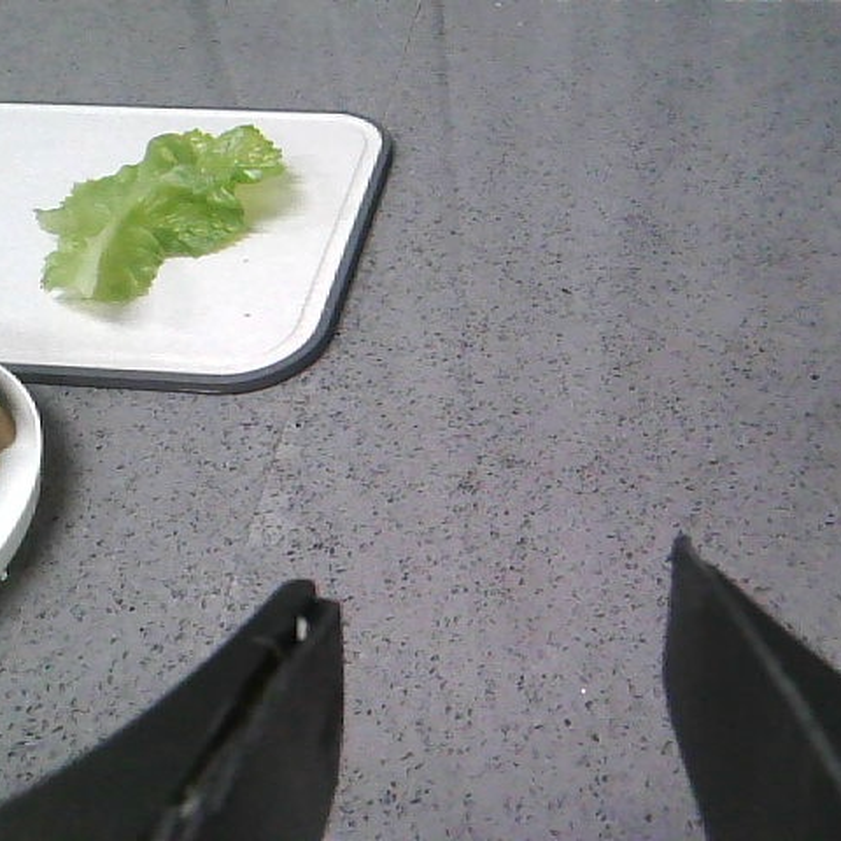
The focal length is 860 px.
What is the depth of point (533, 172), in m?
0.516
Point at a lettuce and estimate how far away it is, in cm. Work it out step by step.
Pixel: (155, 211)
Edge pixels: (42, 279), (274, 144)
Size in the image = √((274 - 42)² + (279 - 144)²) = 268 px
Actual size ≈ 14.4 cm
Depth = focal length × actual size / size in the image = 860 × 14.4 / 268 = 46.2 cm
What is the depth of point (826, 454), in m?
0.362
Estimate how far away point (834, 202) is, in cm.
48.5
